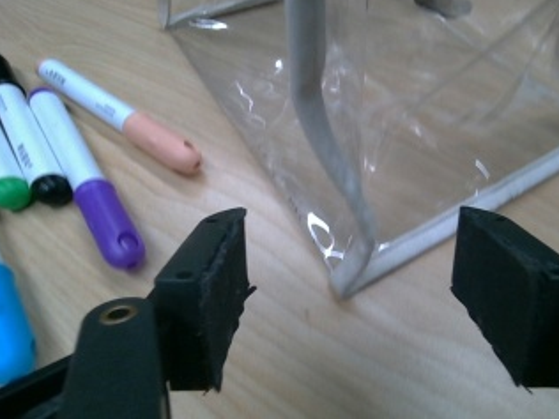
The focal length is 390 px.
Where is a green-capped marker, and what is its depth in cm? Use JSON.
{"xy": [9, 193], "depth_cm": 16.9}
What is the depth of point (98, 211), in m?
0.161
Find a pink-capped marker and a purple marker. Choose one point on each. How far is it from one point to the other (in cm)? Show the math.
Pink-capped marker: at (165, 145), depth ≈ 19.0 cm
Purple marker: at (119, 241), depth ≈ 15.4 cm
Offset across the image ≈ 4.4 cm
Depth offset = 19.0 - 15.4 = 3.6 cm
Distance = √(offset across the image² + depth offset²) = √(4.4² + 3.6²) = 5.7 cm
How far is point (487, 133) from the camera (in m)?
0.226
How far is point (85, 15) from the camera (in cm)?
28.7
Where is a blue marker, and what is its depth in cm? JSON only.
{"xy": [2, 340], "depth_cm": 12.8}
